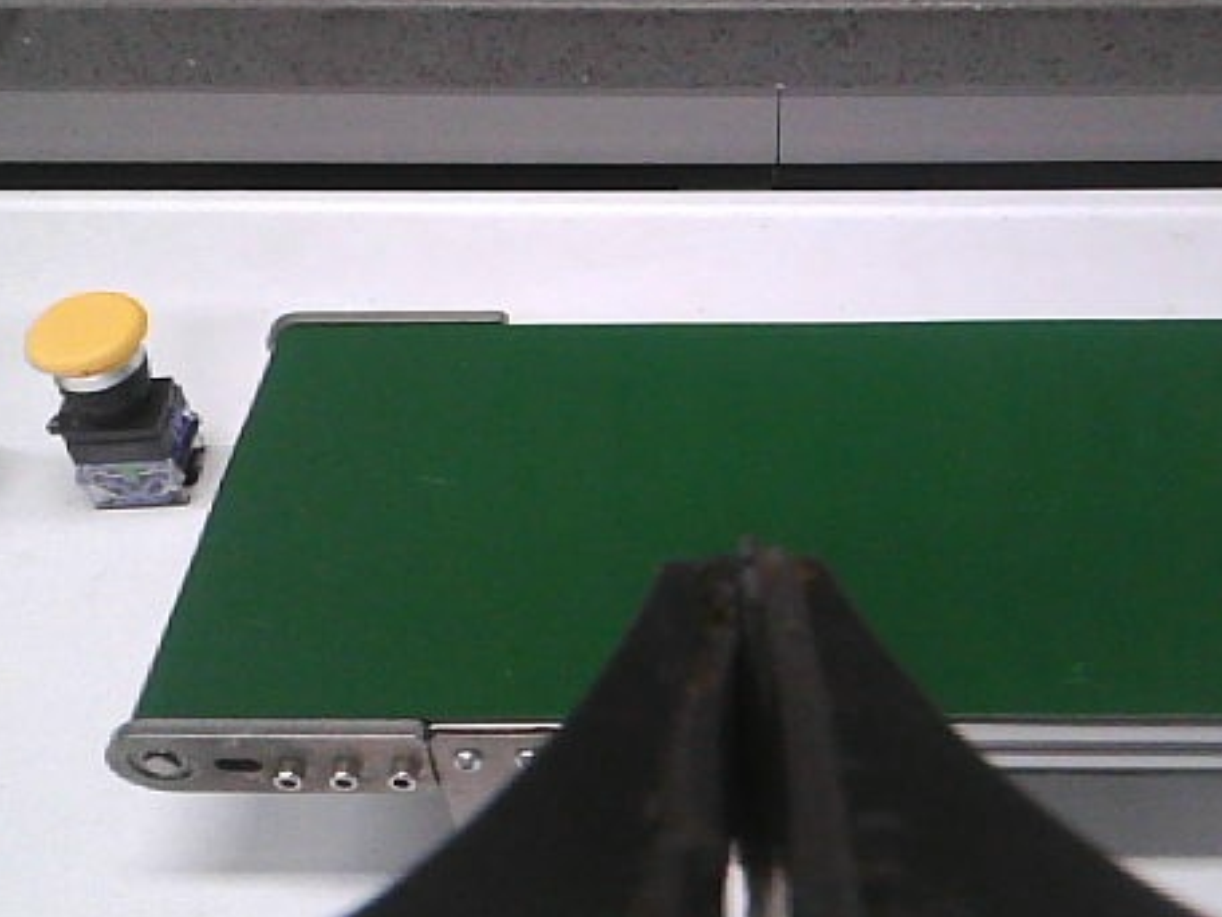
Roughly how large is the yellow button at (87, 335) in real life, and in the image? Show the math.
Physical span: about 3.6 cm
Opposite edges: (28, 335), (143, 335)
Span in the image = 143 - 28 = 115 px
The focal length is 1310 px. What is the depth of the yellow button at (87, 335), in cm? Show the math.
Depth = focal length * physical span / span in the image = 1310 * 3.6 / 115 = 41.0 cm
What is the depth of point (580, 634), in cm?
35.1
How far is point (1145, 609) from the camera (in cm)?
35.4
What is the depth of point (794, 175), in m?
0.613
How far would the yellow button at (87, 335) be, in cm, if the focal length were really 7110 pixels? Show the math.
Depth = focal length * physical span / span in the image = 7110 * 3.6 / 115 = 222.6 cm
